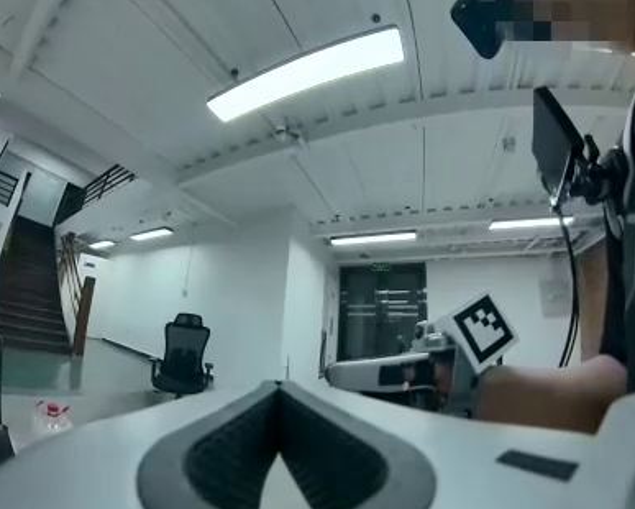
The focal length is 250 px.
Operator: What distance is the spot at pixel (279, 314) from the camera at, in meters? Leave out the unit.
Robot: 3.06
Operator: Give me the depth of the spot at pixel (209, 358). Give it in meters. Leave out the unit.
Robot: 3.21
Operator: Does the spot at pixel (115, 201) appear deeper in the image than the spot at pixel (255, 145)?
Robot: yes
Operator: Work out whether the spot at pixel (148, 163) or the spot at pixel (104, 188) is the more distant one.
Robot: spot at pixel (104, 188)
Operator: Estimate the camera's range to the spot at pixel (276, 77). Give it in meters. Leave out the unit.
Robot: 1.21
